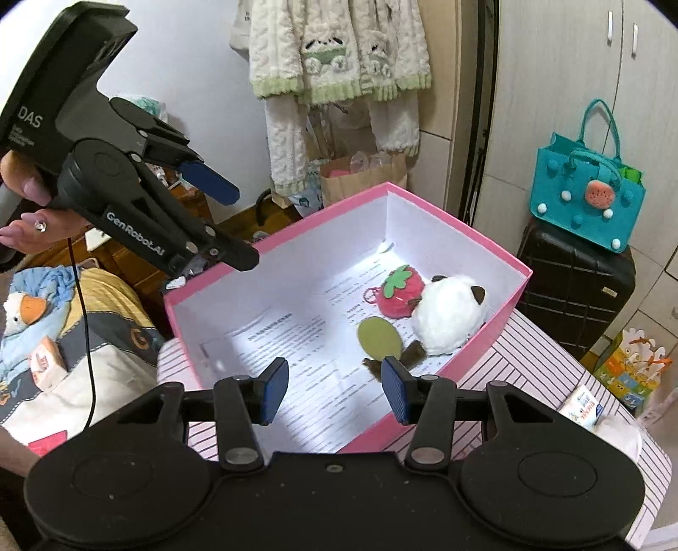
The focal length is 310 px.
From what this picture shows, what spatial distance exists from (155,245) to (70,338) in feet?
2.817

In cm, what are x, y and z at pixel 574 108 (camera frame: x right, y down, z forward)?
(63.9, -49.4, 54.0)

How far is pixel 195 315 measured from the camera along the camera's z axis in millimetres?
296

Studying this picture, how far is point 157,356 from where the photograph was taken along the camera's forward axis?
32.37 inches

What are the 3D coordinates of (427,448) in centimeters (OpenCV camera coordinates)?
(2.0, 3.2, 5.8)

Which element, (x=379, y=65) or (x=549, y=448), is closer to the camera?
(x=549, y=448)

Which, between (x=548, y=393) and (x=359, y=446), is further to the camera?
(x=548, y=393)

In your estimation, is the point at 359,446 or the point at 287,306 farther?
the point at 287,306

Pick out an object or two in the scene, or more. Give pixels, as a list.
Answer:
- box (479,352)

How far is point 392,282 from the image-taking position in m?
0.353

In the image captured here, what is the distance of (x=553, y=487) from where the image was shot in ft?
0.126

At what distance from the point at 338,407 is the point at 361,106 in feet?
3.932

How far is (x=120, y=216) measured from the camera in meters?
0.115

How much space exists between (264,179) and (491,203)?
109.4cm

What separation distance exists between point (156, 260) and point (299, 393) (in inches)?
8.52

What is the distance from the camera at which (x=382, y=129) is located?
1.039 metres

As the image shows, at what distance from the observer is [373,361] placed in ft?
1.056

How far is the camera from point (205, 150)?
1224mm
